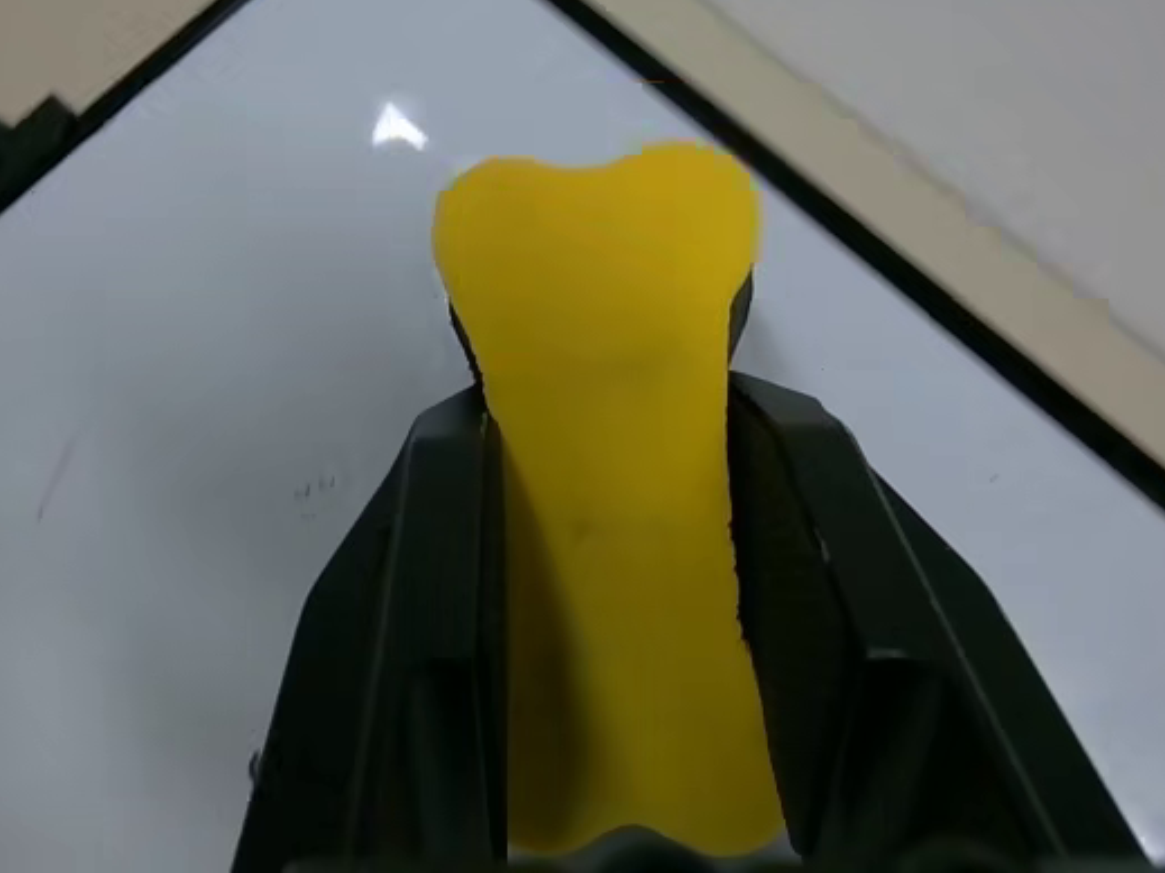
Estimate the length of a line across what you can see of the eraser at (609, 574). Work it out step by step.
True size ≈ 6.3 cm
Edge pixels: (593, 167), (620, 827)
Apparent size = sqrt((620 - 593)^2 + (827 - 167)^2) = 661 px
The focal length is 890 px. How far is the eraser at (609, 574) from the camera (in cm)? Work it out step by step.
Depth = focal length * true size / apparent size = 890 * 6.3 / 661 = 8.5 cm
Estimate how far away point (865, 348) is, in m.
0.113
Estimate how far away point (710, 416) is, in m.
0.084
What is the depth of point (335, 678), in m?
0.062
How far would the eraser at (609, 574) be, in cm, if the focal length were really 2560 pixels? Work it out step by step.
Depth = focal length * true size / apparent size = 2560 * 6.3 / 661 = 24.4 cm
